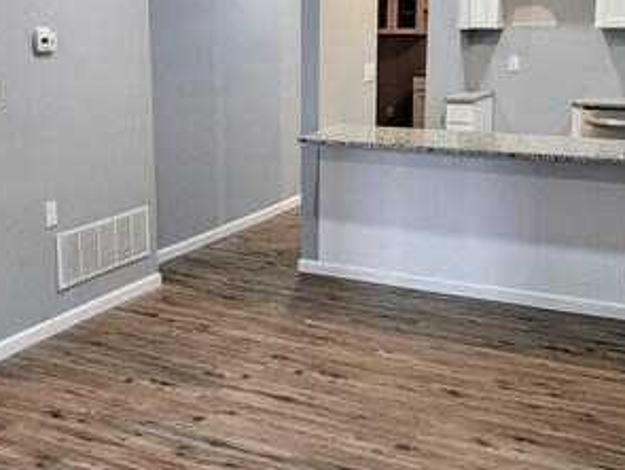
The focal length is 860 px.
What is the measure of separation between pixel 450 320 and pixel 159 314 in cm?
153

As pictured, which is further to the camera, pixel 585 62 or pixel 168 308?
pixel 585 62

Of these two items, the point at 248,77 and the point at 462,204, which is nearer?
the point at 462,204

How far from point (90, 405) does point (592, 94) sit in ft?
16.1

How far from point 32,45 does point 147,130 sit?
3.35ft

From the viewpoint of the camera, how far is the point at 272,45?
6.50 metres

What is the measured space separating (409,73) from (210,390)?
493 cm

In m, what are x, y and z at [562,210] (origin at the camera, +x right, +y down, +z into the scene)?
(1.30, -0.14, 4.62)

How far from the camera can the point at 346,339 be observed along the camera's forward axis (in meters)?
4.28

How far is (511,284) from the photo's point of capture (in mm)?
4829

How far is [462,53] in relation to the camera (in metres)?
7.10

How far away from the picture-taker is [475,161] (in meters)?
4.74

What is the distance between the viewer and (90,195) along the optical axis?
439 centimetres

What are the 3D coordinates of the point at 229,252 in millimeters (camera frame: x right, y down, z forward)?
(-561, 118, 5768)

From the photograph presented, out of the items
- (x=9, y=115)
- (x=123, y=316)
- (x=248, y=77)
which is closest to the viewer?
(x=9, y=115)

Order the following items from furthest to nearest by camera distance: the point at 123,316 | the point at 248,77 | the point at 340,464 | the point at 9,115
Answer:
the point at 248,77
the point at 123,316
the point at 9,115
the point at 340,464

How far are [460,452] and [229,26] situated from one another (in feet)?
12.1

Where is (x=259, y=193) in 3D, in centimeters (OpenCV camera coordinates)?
(-41, -32, 658)

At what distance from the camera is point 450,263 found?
16.3 feet

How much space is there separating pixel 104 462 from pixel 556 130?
5061 millimetres

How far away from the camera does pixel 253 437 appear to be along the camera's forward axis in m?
3.30

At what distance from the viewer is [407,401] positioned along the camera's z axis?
11.9 feet

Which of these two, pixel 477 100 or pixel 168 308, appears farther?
pixel 477 100
